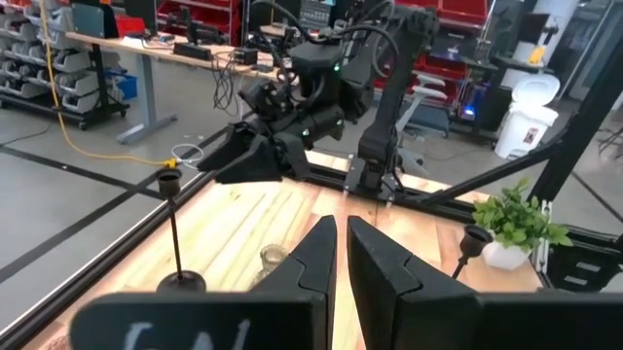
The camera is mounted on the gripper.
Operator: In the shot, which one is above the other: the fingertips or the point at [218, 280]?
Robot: The fingertips
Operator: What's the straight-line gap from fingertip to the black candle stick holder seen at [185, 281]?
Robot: Around 17.0in
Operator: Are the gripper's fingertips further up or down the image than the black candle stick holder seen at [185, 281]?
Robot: Up
